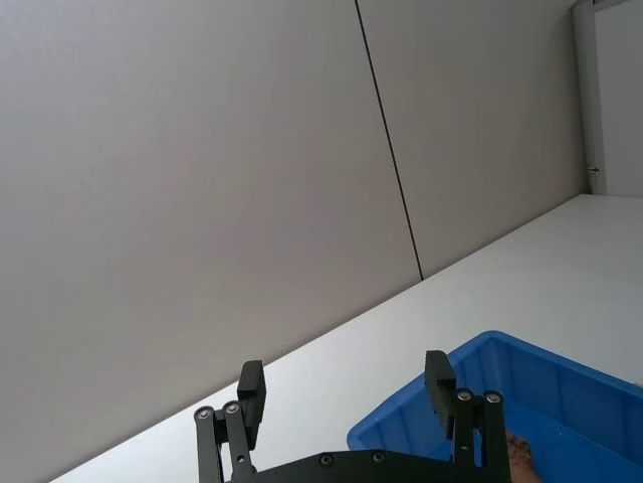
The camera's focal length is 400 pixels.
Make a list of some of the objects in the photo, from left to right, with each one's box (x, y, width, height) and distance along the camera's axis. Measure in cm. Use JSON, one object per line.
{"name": "blue plastic bin", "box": [348, 332, 295, 151], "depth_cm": 31.6}
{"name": "brown object", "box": [506, 432, 36, 51], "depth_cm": 29.3}

